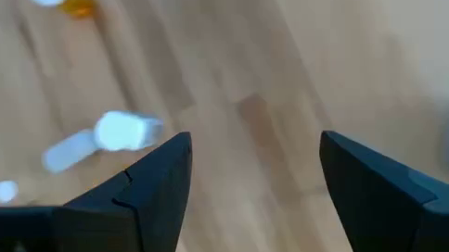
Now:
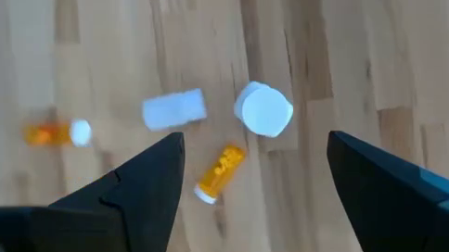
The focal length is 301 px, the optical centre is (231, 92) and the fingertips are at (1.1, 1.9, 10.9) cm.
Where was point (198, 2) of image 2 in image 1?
[74, 60]
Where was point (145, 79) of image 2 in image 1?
[46, 131]
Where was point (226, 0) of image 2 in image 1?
[94, 52]
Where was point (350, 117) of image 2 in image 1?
[213, 115]
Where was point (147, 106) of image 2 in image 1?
[49, 153]
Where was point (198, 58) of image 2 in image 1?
[83, 103]
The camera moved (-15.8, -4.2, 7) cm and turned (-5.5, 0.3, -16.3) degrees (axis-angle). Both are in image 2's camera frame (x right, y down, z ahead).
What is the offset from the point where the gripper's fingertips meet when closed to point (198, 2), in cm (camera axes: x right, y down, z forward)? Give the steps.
Match in image 1: (74, 60)
Lens distortion: small
Corrected for the turn = (74, 60) rotated by (5.5, -0.3, 16.3) degrees = (88, -14)
Parallax in x = 88 - 198 = -110 px
Pixels from centre = 88 - 231 = -143 px
Depth = (focal length · move right - pixels from centre · move ahead) / parallax = (301 · (-15.8) - (-143) · 7) / (-110) = (-4755.8 - (-1001)) / (-110) = -3754.8 / (-110) = 34.1 cm
Right of the camera ≈ -3.8 cm
Down from the camera ≈ -10.4 cm
From the fingertips = (right, down, depth) - fingertips = (-3.8, -10.4, 34.1) - (1.1, 1.9, 10.9) = (-4.9, -12.3, 23.2) cm
Is that point where the fingertips would close? no
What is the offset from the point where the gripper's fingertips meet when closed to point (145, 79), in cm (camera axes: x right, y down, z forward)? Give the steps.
Match in image 1: (46, 131)
Lens distortion: small
Corrected for the turn = (46, 131) rotated by (5.5, -0.3, 16.3) degrees = (44, 49)
Parallax in x = 44 - 145 = -101 px
Pixels from centre = 44 - 231 = -187 px
Depth = (focal length · move right - pixels from centre · move ahead) / parallax = (301 · (-15.8) - (-187) · 7) / (-101) = (-4755.8 - (-1309)) / (-101) = -3446.8 / (-101) = 34.1 cm
Right of the camera ≈ -9.9 cm
Down from the camera ≈ -1.6 cm
From the fingertips = (right, down, depth) - fingertips = (-9.9, -1.6, 34.1) - (1.1, 1.9, 10.9) = (-11.0, -3.5, 23.2) cm
Is that point where the fingertips would close? no
